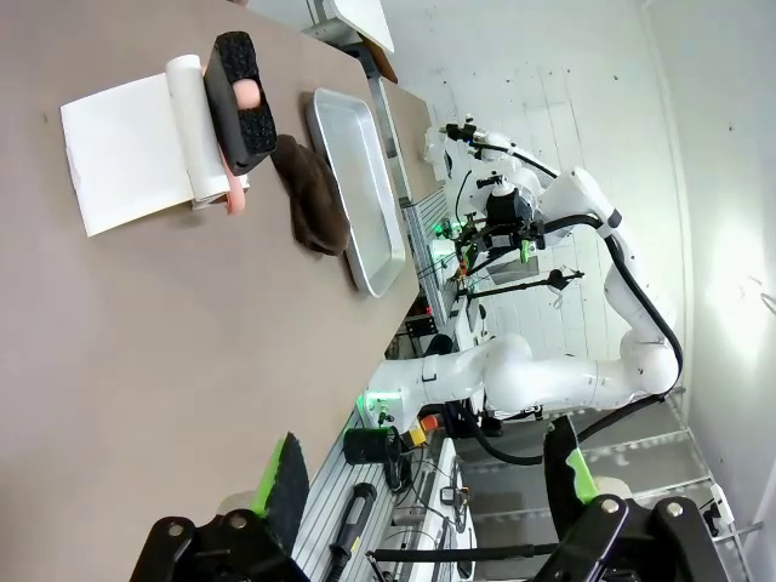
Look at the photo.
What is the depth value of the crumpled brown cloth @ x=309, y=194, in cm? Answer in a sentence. From the viewpoint of this photo, the crumpled brown cloth @ x=309, y=194 is 57.1 cm away.
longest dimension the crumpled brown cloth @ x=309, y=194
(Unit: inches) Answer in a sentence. In real life, the crumpled brown cloth @ x=309, y=194 is about 6.7 in long.
